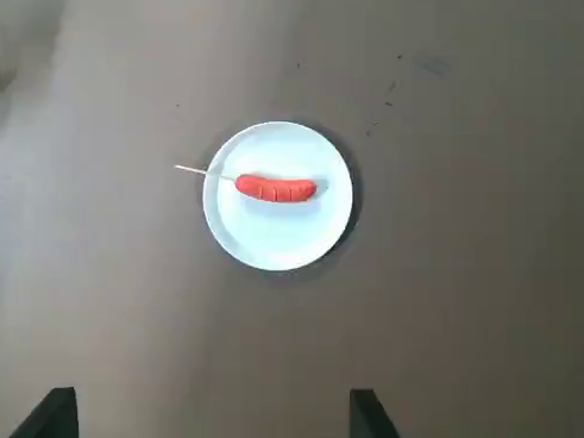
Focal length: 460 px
Side of the white plate at (276,243) the gripper is on (as seen in the image): left
As seen in the photo, from the red sausage the gripper is off to the left.
